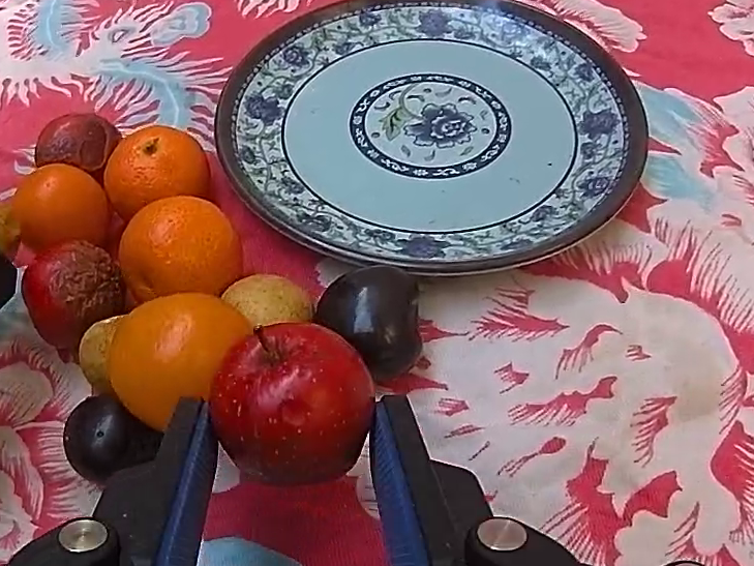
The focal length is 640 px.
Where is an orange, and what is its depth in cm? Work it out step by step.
Position in the image: (171, 348)
Edge pixels: (128, 409), (207, 295)
Span in the image = √((207 − 128)² + (409 − 295)²) = 139 px
Physical span ≈ 3.2 cm
Distance = focal length × physical span ÷ span in the image = 640 × 3.2 ÷ 139 = 14.7 cm
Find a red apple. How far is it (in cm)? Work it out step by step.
Position in the image: (292, 398)
Edge pixels: (209, 404), (372, 404)
Span in the image = 372 − 209 = 163 px
Physical span ≈ 3.0 cm
Distance = focal length × physical span ÷ span in the image = 640 × 3.0 ÷ 163 = 11.8 cm
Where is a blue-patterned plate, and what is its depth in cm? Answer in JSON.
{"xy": [435, 132], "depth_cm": 21.5}
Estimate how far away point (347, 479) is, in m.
0.147
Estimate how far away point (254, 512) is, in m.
0.145
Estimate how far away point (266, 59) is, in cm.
24.0
